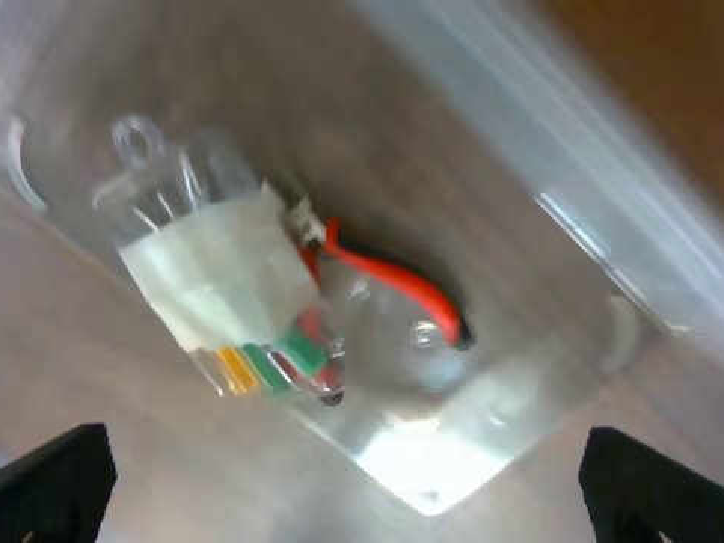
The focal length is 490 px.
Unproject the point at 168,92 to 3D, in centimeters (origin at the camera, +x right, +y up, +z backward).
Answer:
(-8.1, 7.5, -20.0)

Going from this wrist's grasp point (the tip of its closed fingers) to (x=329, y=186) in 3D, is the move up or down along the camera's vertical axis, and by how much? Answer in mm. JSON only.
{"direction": "up", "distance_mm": 72}

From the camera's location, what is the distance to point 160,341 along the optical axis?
0.244m

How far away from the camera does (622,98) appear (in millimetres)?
199

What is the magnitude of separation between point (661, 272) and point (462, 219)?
0.094 metres

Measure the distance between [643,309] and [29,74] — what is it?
0.955ft

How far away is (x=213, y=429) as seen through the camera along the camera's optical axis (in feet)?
0.863

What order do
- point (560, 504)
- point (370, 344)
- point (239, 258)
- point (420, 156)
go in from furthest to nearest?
point (560, 504), point (370, 344), point (420, 156), point (239, 258)

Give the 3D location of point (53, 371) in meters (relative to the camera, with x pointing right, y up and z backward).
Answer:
(-0.164, -0.053, -0.252)

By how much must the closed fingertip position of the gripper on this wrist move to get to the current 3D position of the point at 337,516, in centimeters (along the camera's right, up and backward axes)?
(-1.0, -10.8, -18.9)

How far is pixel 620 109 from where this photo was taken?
201 mm

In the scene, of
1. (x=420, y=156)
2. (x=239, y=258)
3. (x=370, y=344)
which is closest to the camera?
(x=239, y=258)

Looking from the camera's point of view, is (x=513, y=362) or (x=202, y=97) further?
(x=513, y=362)

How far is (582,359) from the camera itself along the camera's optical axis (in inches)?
9.54

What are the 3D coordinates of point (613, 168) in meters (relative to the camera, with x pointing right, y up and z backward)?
(0.105, 0.043, -0.209)

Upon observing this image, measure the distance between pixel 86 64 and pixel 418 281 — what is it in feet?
0.550

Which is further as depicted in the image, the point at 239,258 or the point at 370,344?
the point at 370,344

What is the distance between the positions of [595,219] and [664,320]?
63 mm

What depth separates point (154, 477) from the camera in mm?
277

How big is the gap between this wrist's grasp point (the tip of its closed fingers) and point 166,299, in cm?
12.3

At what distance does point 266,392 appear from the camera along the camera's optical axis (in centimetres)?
25.3

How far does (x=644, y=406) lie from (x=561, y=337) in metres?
0.061

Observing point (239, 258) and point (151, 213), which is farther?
point (151, 213)

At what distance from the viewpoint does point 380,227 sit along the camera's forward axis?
0.220 meters

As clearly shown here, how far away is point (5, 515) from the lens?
65mm

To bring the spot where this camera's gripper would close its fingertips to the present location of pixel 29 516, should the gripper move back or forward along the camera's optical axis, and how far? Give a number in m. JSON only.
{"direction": "back", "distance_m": 0.025}

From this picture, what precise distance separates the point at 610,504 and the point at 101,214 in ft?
0.725
